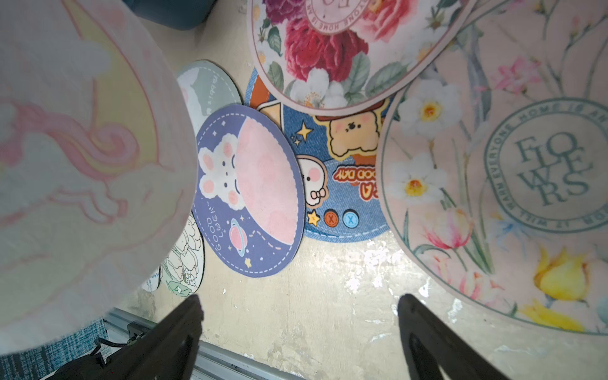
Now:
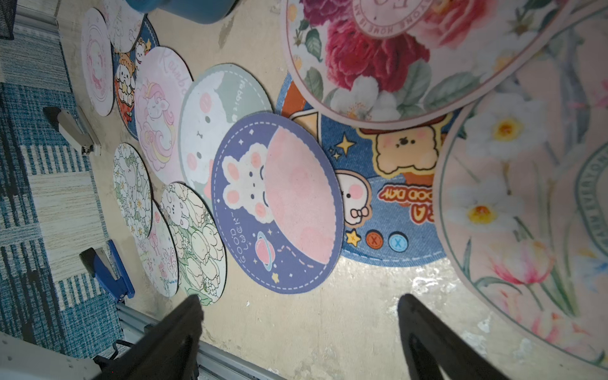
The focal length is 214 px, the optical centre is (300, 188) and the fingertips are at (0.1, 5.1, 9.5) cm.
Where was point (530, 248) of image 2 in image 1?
[454, 215]
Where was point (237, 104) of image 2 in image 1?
[211, 98]
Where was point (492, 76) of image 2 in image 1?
[416, 65]
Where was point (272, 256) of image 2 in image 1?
[244, 241]
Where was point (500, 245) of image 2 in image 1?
[431, 214]
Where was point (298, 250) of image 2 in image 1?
[267, 234]
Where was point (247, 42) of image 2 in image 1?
[219, 40]
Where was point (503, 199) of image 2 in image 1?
[431, 173]
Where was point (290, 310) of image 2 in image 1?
[262, 293]
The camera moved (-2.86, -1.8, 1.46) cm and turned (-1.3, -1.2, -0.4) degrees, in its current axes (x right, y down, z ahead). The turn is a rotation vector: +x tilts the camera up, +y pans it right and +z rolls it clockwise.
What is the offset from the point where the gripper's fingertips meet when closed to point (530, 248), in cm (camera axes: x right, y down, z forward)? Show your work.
In image 1: (454, 215)
Lens distortion: small
Without the rotation = (454, 215) rotated by (1.3, 1.2, 0.4) degrees = (460, 212)
Disparity in x = 460 − 530 = -70 px
Pixels from centre = 460 − 300 = 160 px
Depth = (focal length × move right − pixels from centre × move ahead) / disparity = (214 × (-2.86) − 160 × 1.46) / (-70) = (-612.04 − 233.6) / (-70) = -845.64 / (-70) = 12.1 cm
Right of the camera ≈ 13.1 cm
Down from the camera ≈ 3.1 cm
Offset = (right, down, depth) − fingertips = (13.1, 3.1, 12.1) − (0.1, 5.1, 9.5) = (13.0, -2.0, 2.6) cm
Between the fingers? no
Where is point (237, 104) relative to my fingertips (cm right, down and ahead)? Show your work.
In image 1: (211, 98)
Lens distortion: small
Without the rotation = (211, 98) rotated by (1.3, 1.2, 0.4) degrees = (216, 92)
Disparity in x = 216 − 237 = -21 px
Pixels from centre = 216 − 300 = -84 px
Depth = (focal length × move right − pixels from centre × move ahead) / disparity = (214 × (-2.86) − (-84) × 1.46) / (-21) = (-612.04 − (-122.64)) / (-21) = -489.4 / (-21) = 23.3 cm
Right of the camera ≈ -6.8 cm
Down from the camera ≈ -8.6 cm
Offset = (right, down, depth) − fingertips = (-6.8, -8.6, 23.3) − (0.1, 5.1, 9.5) = (-6.9, -13.7, 13.8) cm
Between the fingers? no
